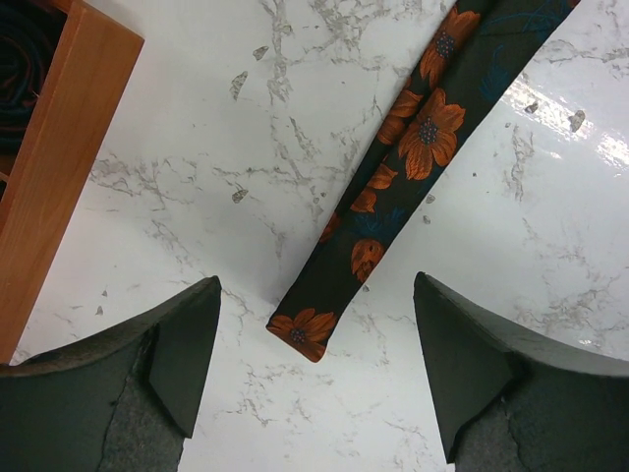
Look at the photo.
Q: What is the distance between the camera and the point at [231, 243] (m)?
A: Approx. 0.235 m.
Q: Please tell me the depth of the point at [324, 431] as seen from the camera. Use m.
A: Approx. 0.260 m.
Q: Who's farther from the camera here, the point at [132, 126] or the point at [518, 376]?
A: The point at [132, 126].
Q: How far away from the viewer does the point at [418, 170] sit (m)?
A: Approx. 0.199 m.
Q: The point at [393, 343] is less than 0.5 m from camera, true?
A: Yes.
